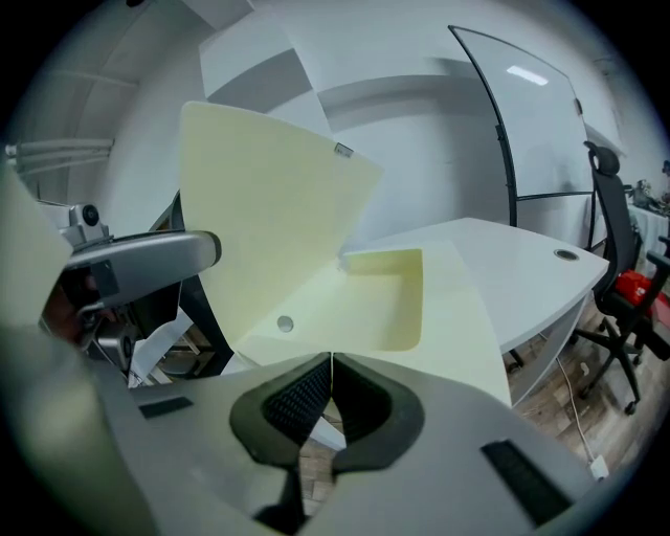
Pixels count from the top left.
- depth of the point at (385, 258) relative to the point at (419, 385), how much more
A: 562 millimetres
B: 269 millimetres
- B
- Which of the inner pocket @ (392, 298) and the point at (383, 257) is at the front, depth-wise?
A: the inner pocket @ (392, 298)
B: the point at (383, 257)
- A
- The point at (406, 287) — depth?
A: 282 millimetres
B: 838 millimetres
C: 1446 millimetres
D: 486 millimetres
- A
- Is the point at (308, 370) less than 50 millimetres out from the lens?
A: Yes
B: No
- B
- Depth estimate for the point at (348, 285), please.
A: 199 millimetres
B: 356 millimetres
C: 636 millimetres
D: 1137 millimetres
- B
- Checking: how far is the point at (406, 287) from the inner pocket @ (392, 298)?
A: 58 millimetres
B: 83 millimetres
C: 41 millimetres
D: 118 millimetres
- C
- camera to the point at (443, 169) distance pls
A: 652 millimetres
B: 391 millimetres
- A
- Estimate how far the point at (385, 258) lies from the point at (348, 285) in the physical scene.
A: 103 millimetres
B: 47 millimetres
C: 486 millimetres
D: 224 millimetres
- A
